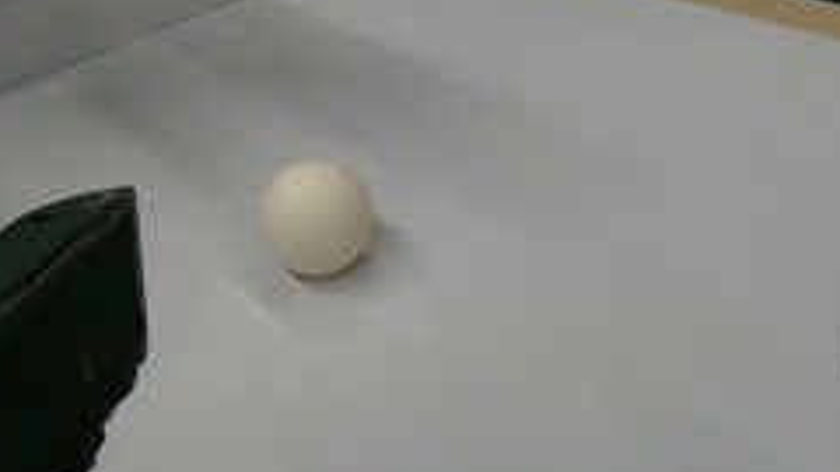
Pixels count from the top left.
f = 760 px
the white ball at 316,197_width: 1.4 in
